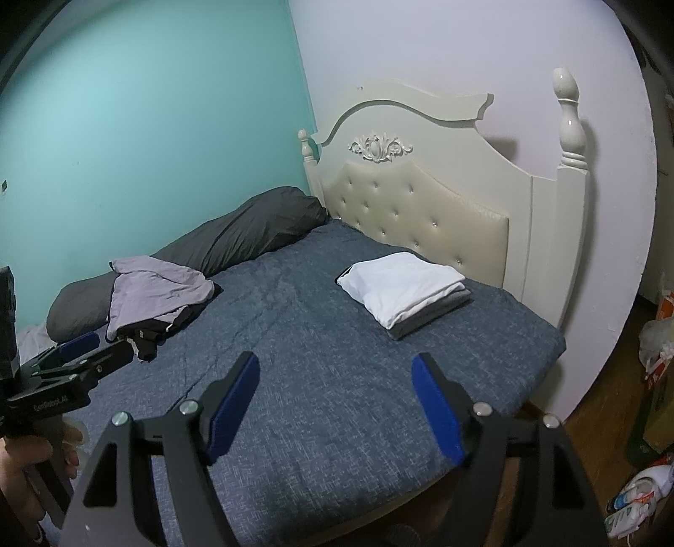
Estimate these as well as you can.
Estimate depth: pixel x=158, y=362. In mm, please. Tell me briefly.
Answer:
Seen from the camera, pixel x=158, y=362 lies at a depth of 690 mm.
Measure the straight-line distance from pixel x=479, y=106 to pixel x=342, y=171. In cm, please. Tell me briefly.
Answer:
The vector from pixel x=479, y=106 to pixel x=342, y=171 has a length of 75.6 cm.
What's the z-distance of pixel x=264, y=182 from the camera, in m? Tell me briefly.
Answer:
Pixel x=264, y=182 lies at roughly 1.399 m from the camera.
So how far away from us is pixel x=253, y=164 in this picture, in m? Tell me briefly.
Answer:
Along the camera's viewing axis, pixel x=253, y=164 is 1.327 m out.
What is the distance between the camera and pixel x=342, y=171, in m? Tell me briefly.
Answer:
Pixel x=342, y=171 appears at a camera distance of 1.104 m.
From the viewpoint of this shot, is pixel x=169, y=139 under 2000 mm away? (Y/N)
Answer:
Y
